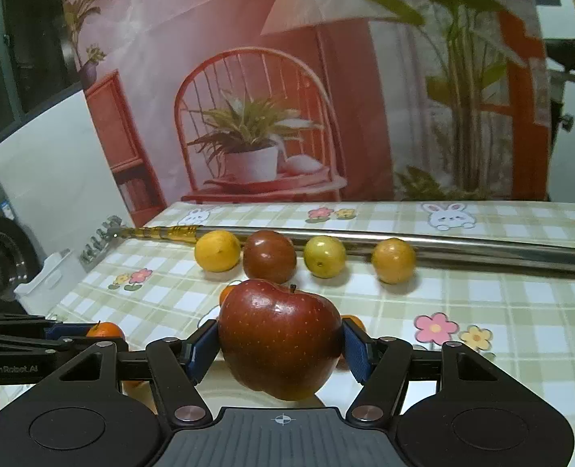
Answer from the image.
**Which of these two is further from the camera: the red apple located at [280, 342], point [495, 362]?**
Point [495, 362]

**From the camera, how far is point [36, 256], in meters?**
1.128 m

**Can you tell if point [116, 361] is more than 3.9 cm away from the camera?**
Yes

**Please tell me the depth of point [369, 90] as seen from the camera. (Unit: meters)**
0.558 m

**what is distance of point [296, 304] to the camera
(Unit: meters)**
0.117 m

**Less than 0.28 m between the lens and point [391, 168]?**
No

